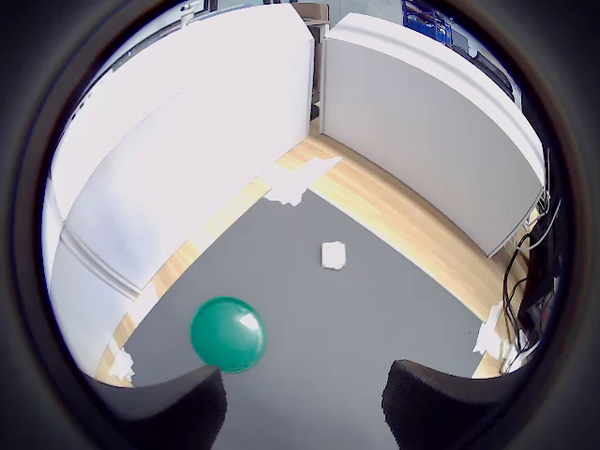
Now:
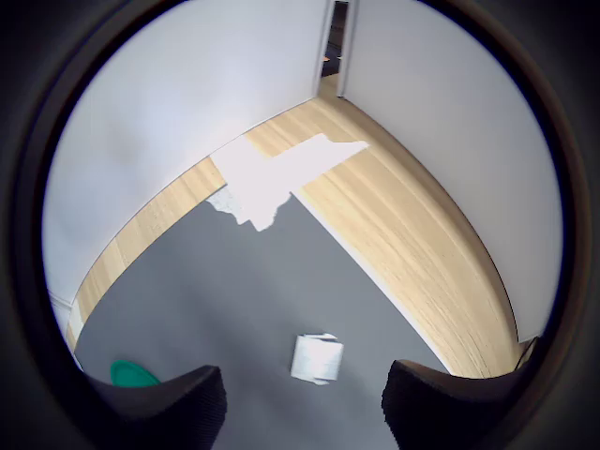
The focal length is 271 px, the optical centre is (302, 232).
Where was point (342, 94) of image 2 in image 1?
[323, 131]
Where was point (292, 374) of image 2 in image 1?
[322, 266]
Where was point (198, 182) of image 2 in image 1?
[255, 189]
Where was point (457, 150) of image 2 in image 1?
[388, 147]
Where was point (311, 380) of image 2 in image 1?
[333, 266]
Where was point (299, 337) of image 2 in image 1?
[323, 244]
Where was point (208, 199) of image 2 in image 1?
[264, 196]
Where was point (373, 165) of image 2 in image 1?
[345, 168]
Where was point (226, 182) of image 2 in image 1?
[271, 187]
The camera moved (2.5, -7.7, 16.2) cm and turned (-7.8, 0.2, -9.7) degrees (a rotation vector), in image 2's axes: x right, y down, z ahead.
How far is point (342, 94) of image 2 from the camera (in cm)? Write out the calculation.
In image 1: (323, 131)
Lens distortion: too large to triangulate
Estimated depth ~ 20.8 cm
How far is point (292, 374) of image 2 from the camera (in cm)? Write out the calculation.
In image 1: (322, 266)
Lens distortion: too large to triangulate
Estimated depth ~ 12.7 cm
